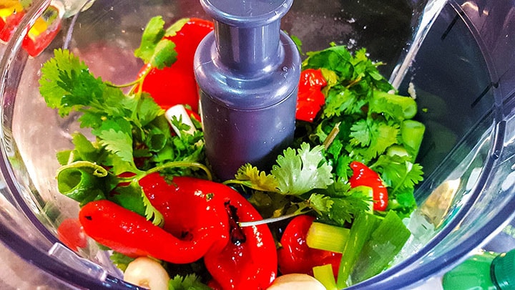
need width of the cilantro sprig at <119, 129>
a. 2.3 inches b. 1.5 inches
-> a.
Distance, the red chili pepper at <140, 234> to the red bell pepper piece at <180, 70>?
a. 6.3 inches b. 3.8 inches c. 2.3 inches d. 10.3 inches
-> b.
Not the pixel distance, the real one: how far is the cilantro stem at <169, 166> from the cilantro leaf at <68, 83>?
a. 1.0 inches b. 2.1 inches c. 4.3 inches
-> b.
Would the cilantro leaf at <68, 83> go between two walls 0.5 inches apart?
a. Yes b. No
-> b.
